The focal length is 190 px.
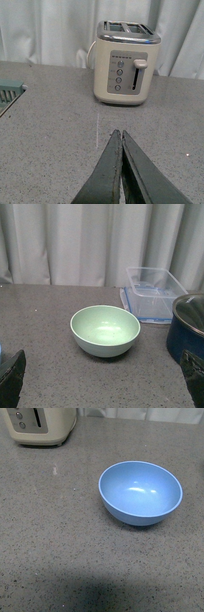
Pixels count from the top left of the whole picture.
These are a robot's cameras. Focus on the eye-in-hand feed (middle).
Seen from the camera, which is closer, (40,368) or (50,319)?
(40,368)

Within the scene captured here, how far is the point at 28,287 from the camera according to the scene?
2.109ft

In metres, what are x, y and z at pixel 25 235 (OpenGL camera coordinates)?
(-0.239, 0.219, -0.573)

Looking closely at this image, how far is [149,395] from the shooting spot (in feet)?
0.983

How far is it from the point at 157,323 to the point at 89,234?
33.6 cm

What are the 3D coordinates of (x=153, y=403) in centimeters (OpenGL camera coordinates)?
(7.8, -14.8, -28.6)

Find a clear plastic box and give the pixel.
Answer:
[152, 293]

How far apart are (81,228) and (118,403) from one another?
49.1 cm

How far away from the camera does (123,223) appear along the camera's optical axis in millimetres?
585

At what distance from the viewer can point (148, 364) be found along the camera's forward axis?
1.175ft

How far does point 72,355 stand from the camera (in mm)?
365

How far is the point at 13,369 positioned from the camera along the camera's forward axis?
0.081 meters

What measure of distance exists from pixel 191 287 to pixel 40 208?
0.563 meters

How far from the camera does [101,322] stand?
429 millimetres

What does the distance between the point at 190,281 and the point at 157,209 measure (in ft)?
0.870

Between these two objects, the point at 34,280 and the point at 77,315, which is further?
the point at 34,280

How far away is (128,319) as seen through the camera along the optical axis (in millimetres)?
406

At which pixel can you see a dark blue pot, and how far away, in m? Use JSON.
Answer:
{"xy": [191, 344], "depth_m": 0.326}
